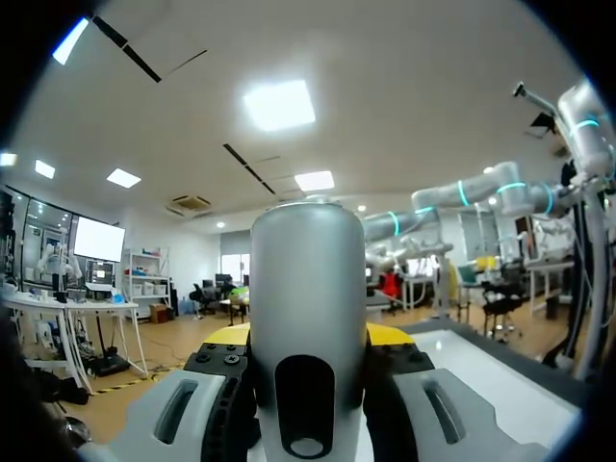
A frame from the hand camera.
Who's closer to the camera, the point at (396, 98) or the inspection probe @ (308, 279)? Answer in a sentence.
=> The inspection probe @ (308, 279) is closer.
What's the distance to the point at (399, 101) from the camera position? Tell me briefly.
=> About 1.66 m.
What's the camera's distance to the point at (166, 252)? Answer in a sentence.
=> It's about 4.10 m away.
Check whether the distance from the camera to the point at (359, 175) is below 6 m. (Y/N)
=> Y
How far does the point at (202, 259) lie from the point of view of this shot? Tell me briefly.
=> Depth: 5.35 m.
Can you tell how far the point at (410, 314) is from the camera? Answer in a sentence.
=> Its depth is about 3.64 m.
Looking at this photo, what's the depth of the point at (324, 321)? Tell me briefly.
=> Approximately 0.07 m.
